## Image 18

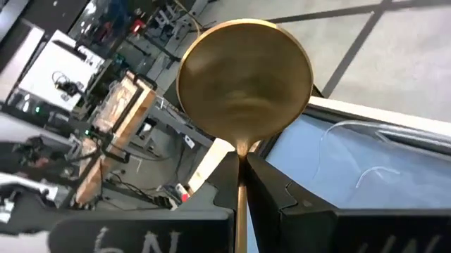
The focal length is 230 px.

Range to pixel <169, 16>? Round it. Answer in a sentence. Its depth is about 4.3 m.
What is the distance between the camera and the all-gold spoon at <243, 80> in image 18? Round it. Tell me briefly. Roughly 0.1 m from the viewpoint.
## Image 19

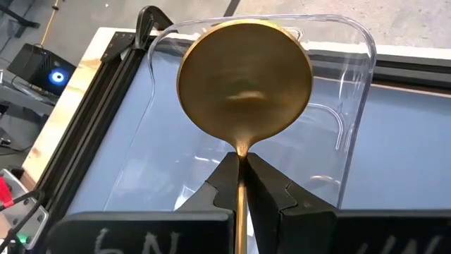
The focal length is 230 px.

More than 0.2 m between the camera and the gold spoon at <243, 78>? no
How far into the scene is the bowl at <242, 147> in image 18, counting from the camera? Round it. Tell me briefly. About 0.1 m.
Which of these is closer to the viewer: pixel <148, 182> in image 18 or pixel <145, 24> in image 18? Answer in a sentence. Pixel <148, 182> in image 18 is closer to the camera.
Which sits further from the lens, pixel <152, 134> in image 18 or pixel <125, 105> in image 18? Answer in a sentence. That would be pixel <152, 134> in image 18.
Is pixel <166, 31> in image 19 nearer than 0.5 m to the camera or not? yes
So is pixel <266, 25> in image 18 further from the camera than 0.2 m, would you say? no
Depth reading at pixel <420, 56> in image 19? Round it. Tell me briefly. Depth: 0.2 m.
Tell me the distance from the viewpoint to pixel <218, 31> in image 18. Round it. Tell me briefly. Estimated at 0.1 m.
